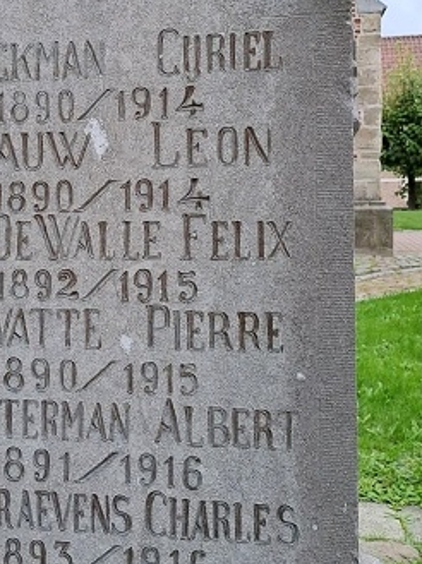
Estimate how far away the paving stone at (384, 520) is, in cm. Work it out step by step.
Edge pixels: (359, 531), (403, 531)
True size ~ 18.3 cm
Apparent size = 403 - 359 = 44 px
Focal length ~ 920 px
Depth = focal length * true size / apparent size = 920 * 18.3 / 44 = 382.6 cm
